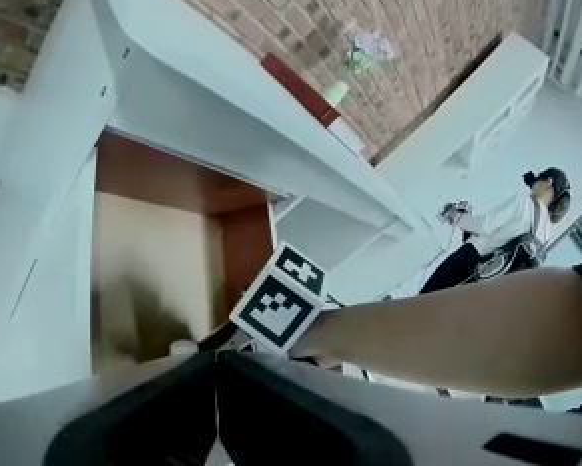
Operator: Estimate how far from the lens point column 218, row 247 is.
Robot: Around 500 millimeters.
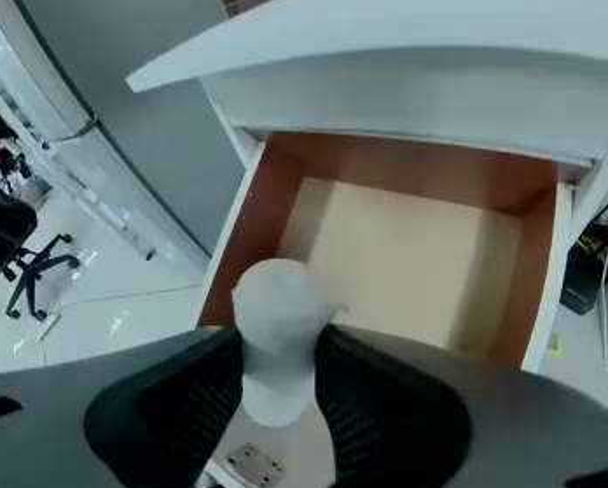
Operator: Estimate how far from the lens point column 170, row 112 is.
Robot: Around 555 millimeters.
